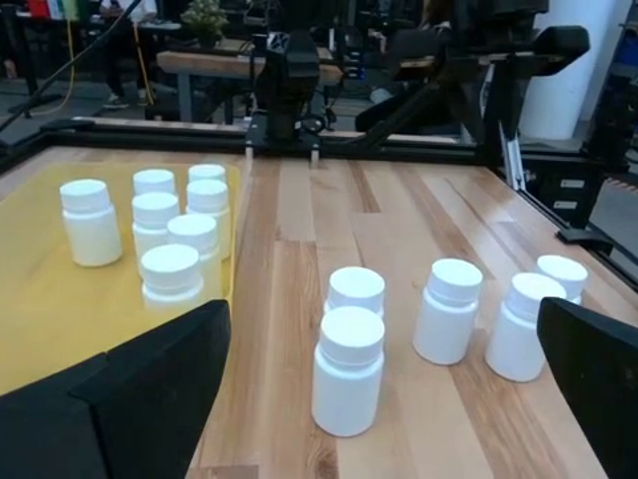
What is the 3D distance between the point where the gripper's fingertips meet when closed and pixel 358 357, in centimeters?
12.3

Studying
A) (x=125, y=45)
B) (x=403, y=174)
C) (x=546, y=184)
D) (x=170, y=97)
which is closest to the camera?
(x=403, y=174)

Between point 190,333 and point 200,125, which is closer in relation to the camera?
point 190,333

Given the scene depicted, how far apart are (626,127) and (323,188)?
54.9cm

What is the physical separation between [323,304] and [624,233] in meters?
2.609

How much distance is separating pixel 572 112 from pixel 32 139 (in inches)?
148.29

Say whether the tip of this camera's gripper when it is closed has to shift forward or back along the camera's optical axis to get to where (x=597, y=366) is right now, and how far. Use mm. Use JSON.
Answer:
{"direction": "back", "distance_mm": 28}

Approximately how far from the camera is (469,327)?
300 millimetres

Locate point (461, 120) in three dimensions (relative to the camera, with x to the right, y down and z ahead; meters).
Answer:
(0.144, -0.120, 0.425)

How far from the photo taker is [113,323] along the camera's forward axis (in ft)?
1.091

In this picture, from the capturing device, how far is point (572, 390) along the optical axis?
0.089 metres

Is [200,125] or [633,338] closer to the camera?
[633,338]

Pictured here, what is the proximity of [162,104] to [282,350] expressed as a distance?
329.7cm

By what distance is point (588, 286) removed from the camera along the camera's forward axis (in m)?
0.414

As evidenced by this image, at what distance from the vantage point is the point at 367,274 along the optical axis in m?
0.281

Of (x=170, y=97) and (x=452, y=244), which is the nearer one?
(x=452, y=244)

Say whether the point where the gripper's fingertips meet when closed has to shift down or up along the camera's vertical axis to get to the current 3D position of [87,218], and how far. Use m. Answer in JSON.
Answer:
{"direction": "up", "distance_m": 0.038}

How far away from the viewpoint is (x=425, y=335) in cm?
30.8

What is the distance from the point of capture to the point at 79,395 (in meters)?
0.063

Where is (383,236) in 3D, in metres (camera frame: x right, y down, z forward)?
(0.075, -0.004, 0.490)

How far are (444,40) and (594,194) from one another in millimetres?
553

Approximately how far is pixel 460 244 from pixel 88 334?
372 mm

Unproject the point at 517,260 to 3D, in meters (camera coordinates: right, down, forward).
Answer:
(0.217, 0.023, 0.454)

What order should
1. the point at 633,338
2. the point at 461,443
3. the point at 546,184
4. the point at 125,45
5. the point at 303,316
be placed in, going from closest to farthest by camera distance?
the point at 633,338 → the point at 461,443 → the point at 303,316 → the point at 546,184 → the point at 125,45

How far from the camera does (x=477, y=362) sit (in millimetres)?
313

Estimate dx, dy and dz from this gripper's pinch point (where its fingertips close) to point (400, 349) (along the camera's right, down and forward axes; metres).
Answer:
(0.044, 0.063, 0.215)

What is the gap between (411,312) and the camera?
0.365 m
